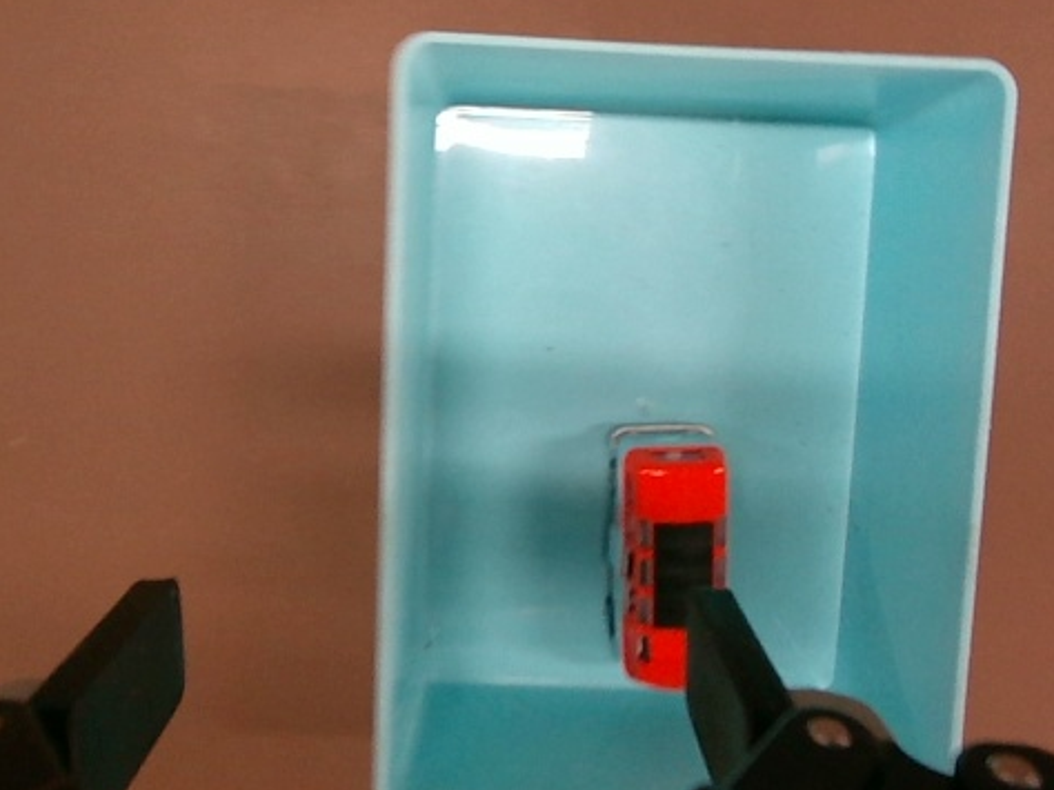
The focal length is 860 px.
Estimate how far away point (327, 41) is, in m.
0.419
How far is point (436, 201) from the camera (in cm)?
42.4
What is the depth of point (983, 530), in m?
0.441
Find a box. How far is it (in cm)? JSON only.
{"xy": [939, 423], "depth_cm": 36.4}
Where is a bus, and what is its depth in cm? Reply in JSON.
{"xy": [672, 559], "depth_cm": 37.1}
